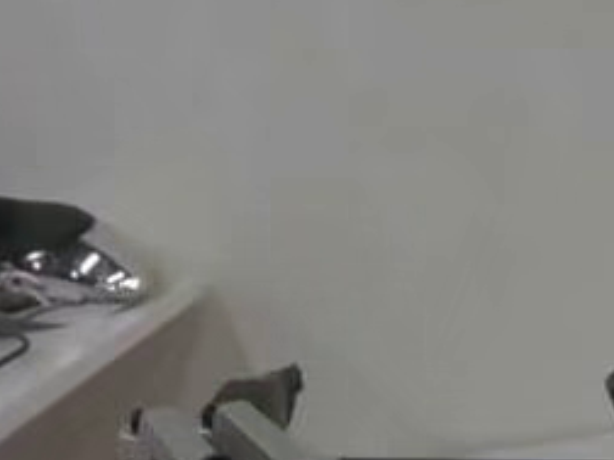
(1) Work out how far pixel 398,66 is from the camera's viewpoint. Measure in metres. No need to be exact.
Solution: 0.68 metres
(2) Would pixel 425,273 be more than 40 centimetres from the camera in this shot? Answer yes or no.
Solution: yes
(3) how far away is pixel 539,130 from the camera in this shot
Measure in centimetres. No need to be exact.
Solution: 65 centimetres
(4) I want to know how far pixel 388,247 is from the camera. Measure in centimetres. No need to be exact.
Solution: 71 centimetres
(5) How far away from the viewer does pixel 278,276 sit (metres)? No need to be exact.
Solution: 0.74 metres
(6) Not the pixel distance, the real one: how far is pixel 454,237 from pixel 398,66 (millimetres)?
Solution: 155 millimetres
